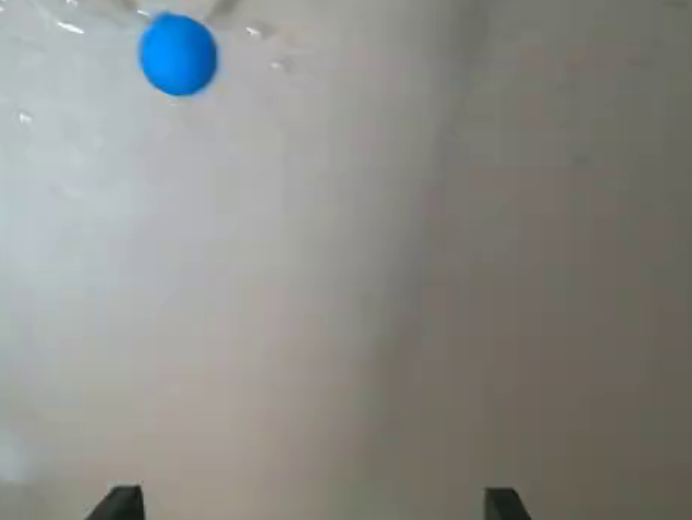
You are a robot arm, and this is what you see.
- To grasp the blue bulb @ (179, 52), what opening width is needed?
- 3.3 cm
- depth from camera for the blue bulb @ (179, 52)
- 25.1 cm
